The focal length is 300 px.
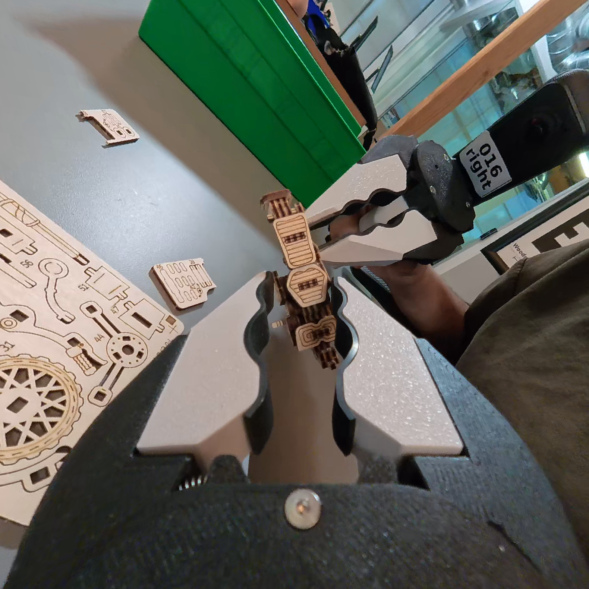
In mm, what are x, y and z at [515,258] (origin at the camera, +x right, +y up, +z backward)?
(521, 83, -685)

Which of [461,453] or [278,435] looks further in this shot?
[278,435]

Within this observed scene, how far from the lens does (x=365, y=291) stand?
396 mm

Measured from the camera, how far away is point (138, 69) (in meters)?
0.265

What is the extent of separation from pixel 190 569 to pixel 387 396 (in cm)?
5.0

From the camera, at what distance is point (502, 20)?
367.1cm

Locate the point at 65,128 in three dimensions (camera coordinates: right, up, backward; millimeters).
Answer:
(-124, 90, -173)

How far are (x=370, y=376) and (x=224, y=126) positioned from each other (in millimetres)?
348

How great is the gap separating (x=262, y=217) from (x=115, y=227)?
154 mm

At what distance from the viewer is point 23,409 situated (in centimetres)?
9.7

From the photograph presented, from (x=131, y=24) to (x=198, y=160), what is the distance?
16.1 cm

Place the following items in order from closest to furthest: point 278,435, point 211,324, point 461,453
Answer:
point 461,453
point 211,324
point 278,435

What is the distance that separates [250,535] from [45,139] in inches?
7.87

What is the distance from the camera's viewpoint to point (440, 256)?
20.2cm

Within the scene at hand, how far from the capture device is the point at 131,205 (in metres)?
0.179

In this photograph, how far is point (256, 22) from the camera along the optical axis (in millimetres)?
277

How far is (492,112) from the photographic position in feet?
15.857

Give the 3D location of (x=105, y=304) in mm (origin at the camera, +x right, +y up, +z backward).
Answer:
(-82, -5, -135)

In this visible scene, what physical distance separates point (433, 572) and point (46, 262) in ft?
0.512

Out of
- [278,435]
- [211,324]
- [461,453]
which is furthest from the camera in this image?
[278,435]

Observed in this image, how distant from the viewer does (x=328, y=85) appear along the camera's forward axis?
0.475 metres
